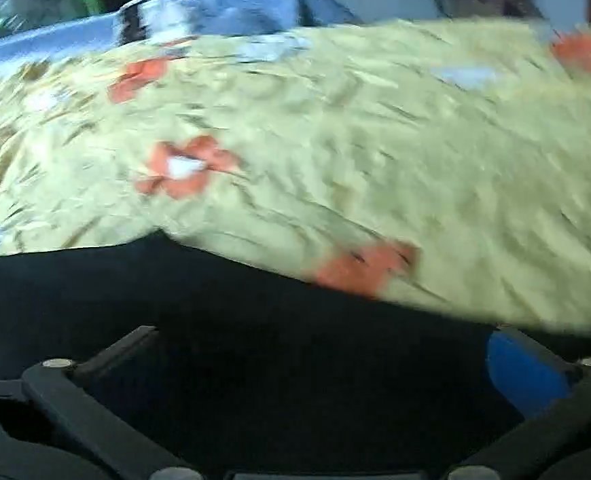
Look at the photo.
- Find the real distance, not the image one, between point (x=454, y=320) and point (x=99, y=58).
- ~0.799 meters
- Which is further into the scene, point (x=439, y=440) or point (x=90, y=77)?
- Point (x=90, y=77)
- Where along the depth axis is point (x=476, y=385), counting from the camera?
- ~0.194 meters
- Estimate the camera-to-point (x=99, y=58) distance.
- ~0.807 meters
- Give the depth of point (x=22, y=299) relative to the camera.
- ~0.281 meters
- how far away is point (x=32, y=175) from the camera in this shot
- ~0.479 meters
